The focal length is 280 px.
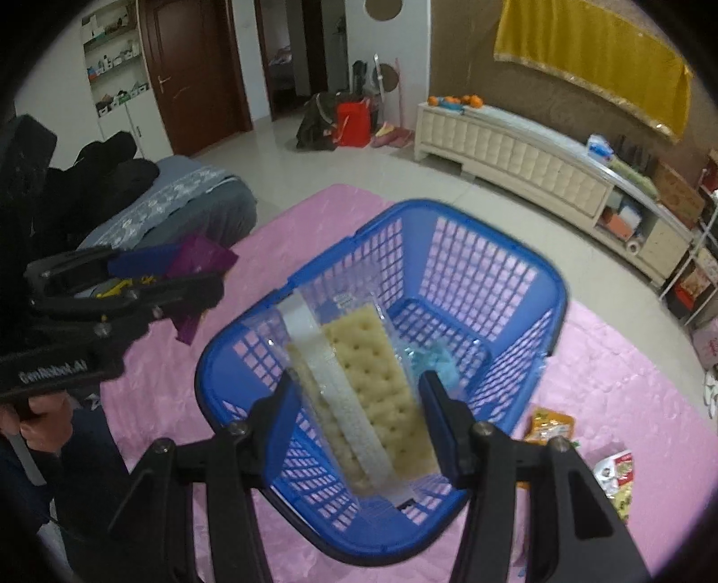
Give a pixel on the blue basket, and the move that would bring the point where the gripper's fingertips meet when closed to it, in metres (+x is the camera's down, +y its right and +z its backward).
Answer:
(475,224), offset (-0.111, 0.106, -0.102)

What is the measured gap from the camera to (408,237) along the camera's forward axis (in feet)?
0.895

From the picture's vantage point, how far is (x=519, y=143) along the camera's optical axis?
103.2 cm

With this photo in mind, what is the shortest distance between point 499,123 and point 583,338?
1270mm

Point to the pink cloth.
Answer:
(628, 385)

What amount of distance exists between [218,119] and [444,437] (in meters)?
3.078

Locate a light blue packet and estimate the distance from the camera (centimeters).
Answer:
(430, 358), 21.8 centimeters

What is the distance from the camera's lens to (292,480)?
125mm

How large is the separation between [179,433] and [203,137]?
2.868m

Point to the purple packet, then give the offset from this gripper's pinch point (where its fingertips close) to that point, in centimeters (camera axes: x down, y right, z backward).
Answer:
[202,260], offset (-6.2, -9.2, -0.9)

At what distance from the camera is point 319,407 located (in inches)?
3.93

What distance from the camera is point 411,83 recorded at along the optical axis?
4.610 ft

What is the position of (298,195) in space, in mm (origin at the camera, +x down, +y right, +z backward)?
(-572, -322, -1335)

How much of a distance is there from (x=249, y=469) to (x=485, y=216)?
1.347m

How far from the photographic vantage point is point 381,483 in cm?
9.3

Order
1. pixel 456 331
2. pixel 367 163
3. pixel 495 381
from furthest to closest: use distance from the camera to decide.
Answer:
1. pixel 367 163
2. pixel 456 331
3. pixel 495 381

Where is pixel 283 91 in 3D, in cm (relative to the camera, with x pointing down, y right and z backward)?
(-317.2, -113.2, -304.2)

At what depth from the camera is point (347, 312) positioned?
113 mm

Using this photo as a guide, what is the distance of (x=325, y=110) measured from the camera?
1.460 meters

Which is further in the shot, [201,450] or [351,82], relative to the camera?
[351,82]

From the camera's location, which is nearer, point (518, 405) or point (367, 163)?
point (518, 405)
